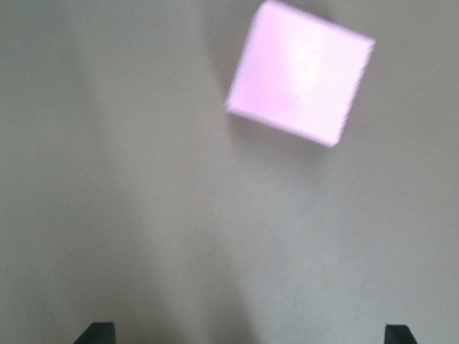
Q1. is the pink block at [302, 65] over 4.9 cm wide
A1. yep

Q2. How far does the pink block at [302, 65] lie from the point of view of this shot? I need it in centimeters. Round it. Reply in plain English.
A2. From the viewpoint of this photo, the pink block at [302, 65] is 25 cm away.

